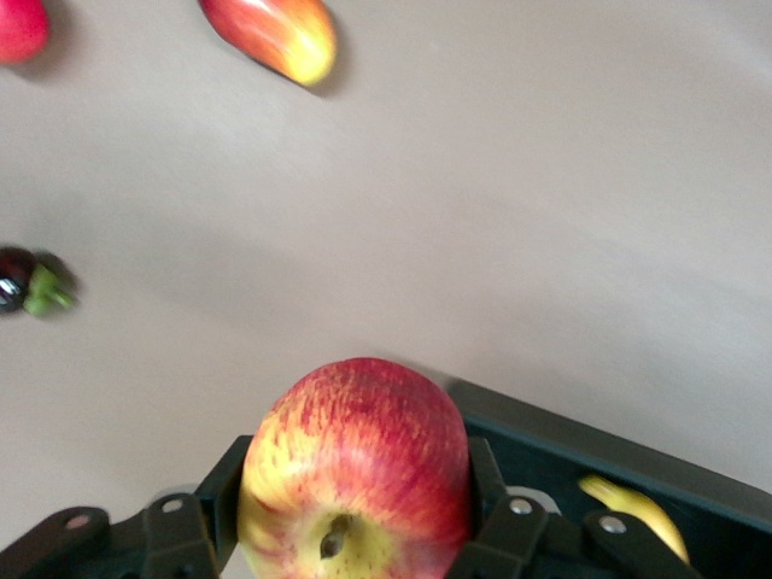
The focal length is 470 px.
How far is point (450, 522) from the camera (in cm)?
11.8
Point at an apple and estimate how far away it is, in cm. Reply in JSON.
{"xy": [355, 489], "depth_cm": 11.4}
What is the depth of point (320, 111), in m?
0.381
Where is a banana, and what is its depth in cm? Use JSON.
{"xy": [620, 499], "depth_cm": 38.6}
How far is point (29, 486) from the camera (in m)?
0.461
